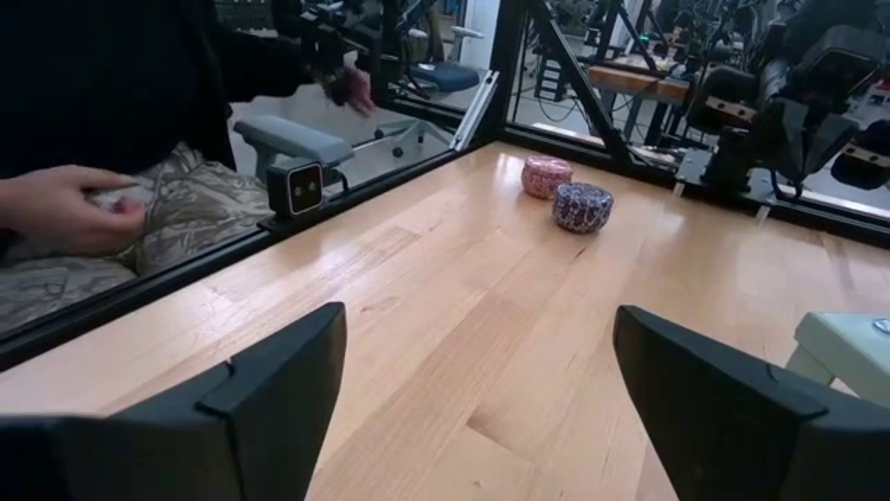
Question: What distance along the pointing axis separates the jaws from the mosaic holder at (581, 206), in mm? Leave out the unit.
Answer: 363

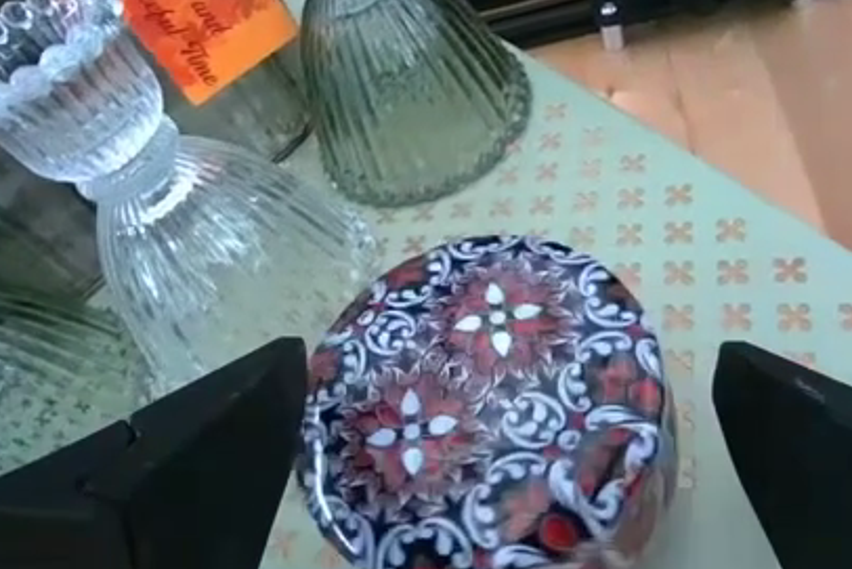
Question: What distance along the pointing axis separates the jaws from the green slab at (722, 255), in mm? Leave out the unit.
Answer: 44

